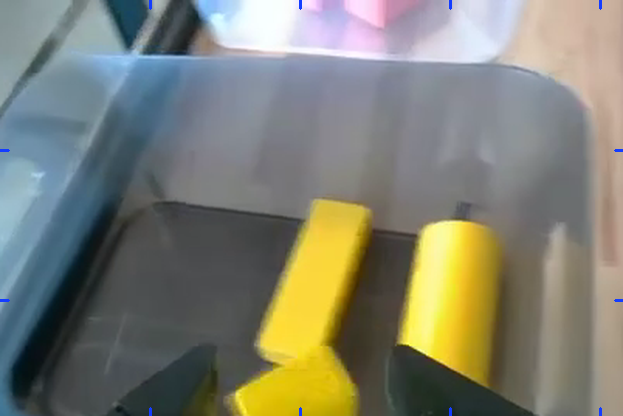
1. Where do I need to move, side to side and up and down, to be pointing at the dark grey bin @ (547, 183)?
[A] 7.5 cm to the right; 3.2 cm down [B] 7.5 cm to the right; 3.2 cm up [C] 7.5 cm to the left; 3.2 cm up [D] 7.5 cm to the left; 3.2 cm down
B
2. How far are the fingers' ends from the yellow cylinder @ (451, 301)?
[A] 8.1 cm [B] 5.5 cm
A
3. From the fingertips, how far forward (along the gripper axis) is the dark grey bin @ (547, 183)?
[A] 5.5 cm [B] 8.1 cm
A
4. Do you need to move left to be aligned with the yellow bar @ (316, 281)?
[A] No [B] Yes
A
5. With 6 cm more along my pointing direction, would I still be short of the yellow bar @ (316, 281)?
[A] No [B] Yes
B
